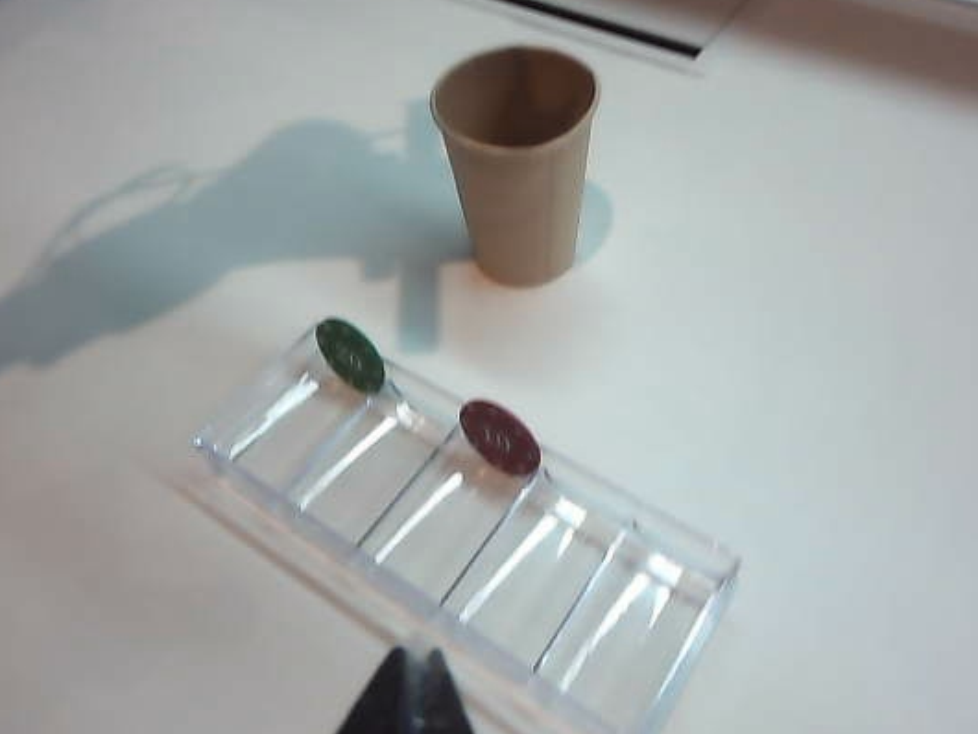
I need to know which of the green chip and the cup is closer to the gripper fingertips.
The green chip.
